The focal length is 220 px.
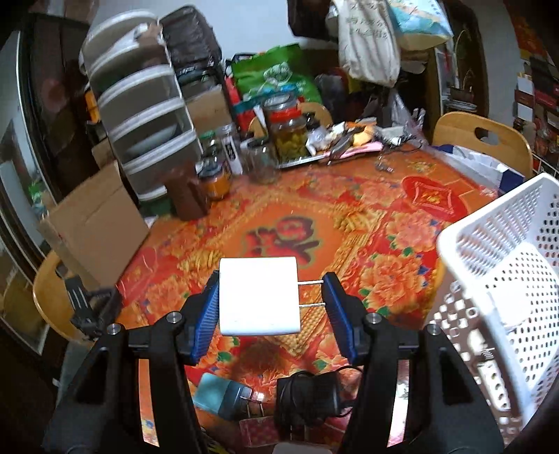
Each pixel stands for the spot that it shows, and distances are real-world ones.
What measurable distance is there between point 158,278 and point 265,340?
0.238m

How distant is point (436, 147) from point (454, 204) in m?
0.353

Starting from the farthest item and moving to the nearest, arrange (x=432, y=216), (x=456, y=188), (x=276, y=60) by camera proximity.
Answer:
1. (x=276, y=60)
2. (x=456, y=188)
3. (x=432, y=216)

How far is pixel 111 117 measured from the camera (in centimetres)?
38.2

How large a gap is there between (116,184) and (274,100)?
0.459m

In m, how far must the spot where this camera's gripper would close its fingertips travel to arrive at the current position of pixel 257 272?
0.027

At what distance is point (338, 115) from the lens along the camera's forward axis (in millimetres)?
1002

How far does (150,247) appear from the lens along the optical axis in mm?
433

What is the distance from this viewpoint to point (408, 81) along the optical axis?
0.715m

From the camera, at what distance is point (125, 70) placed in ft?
1.208

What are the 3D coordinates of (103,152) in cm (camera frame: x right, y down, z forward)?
(-83.8, -33.4, 77.2)

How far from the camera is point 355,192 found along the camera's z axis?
40.2 cm

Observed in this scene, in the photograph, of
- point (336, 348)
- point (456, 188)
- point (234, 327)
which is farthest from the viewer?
point (456, 188)

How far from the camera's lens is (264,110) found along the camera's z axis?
0.539 meters

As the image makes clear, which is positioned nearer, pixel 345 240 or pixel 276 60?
pixel 345 240

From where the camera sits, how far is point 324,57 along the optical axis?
987 mm

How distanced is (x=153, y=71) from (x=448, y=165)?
2.556 feet

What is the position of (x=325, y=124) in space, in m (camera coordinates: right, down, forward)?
(0.244, -0.445, 0.913)

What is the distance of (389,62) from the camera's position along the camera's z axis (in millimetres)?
530

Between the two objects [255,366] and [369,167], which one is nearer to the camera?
[255,366]

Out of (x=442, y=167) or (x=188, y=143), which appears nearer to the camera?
(x=442, y=167)

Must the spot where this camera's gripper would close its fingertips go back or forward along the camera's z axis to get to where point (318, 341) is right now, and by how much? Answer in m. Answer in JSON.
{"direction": "forward", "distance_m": 0.070}

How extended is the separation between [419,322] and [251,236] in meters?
0.295

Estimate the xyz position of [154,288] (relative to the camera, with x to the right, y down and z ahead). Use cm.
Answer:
(-20.8, 12.1, 32.4)

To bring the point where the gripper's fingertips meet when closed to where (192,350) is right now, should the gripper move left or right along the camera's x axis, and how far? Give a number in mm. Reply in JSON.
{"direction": "left", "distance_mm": 27}

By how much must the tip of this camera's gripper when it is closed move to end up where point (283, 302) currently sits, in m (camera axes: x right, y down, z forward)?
(0.005, 0.005, -0.032)

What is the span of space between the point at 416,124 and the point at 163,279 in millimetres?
1000
